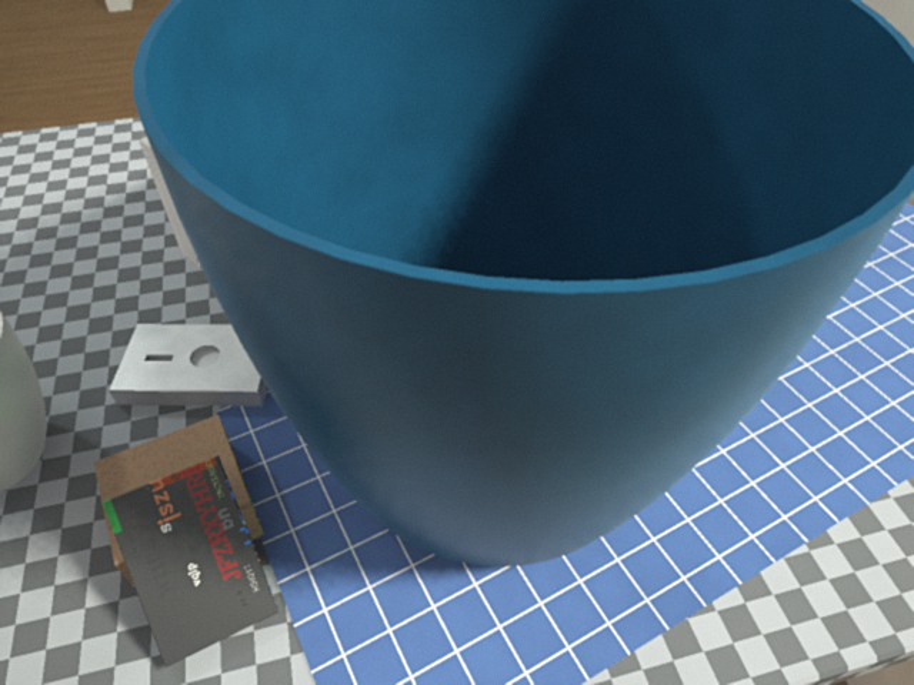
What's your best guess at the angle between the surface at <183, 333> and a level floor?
0 deg.
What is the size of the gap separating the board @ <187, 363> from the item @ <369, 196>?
0.037 meters.
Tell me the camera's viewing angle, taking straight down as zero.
41 deg.
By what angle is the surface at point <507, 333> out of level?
89 deg.
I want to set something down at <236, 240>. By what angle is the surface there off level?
89 deg.
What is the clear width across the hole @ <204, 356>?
0.018 meters.
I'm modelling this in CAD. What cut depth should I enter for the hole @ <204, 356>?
0.004 meters.
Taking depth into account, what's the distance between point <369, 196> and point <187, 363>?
0.146 meters.
